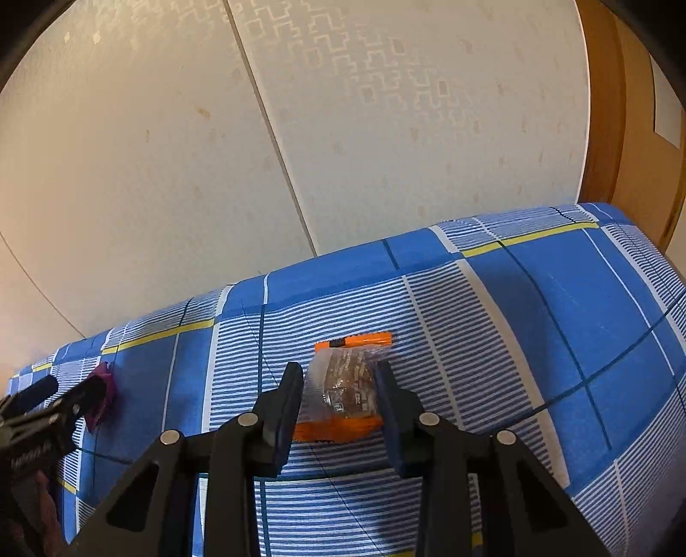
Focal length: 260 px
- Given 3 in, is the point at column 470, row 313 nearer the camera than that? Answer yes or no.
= no
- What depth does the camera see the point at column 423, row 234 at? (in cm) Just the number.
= 18.9
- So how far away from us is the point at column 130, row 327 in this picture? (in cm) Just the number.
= 20.7
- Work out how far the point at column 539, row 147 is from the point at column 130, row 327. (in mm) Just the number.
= 475
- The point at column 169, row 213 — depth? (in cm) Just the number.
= 18.7
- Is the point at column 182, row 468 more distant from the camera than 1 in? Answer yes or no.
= yes
